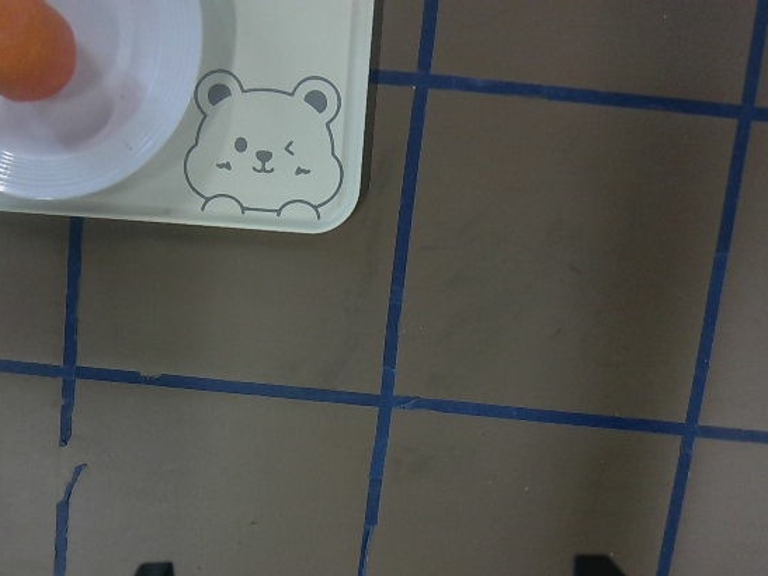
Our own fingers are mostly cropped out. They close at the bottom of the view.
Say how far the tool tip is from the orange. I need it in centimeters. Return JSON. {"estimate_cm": 39.8}
